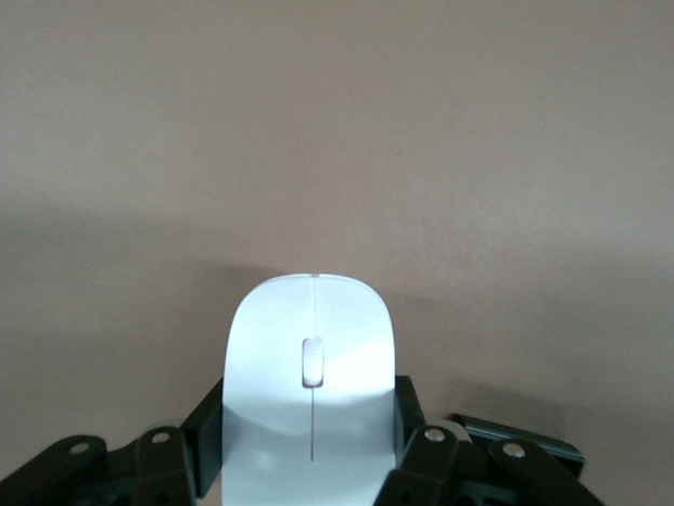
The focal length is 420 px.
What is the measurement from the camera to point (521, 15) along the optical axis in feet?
0.728

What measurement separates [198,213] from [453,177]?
0.132m

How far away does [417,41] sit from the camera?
0.217 metres

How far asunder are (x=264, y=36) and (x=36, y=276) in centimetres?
16.3

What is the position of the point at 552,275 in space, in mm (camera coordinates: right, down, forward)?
(118, 12, 228)

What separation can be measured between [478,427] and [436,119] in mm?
163

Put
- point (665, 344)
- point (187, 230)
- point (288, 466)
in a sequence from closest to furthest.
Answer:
1. point (288, 466)
2. point (187, 230)
3. point (665, 344)

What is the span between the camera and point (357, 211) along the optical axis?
21.7 centimetres

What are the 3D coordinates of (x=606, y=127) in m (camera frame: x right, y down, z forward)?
(0.148, -0.069, 0.228)

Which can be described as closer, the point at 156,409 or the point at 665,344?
the point at 156,409

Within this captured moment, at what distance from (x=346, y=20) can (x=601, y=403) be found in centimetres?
25.0

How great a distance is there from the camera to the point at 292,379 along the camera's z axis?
13.3 centimetres

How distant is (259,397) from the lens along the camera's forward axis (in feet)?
0.433

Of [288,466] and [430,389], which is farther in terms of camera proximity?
[430,389]

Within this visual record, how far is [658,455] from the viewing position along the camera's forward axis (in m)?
0.237

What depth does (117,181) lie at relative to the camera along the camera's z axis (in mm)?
206

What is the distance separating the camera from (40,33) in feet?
0.660

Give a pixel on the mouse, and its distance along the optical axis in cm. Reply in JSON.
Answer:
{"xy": [310, 394], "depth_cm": 13.3}
